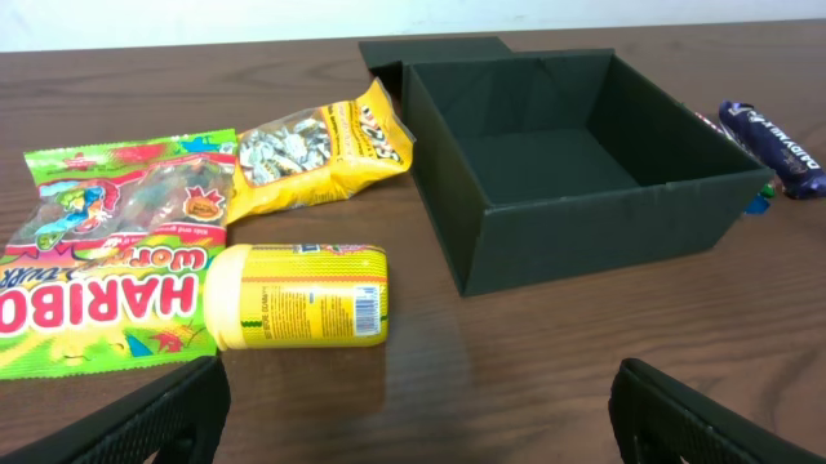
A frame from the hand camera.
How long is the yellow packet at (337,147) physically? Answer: ~5.4 inches
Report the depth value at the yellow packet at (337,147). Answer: ~12.7 inches
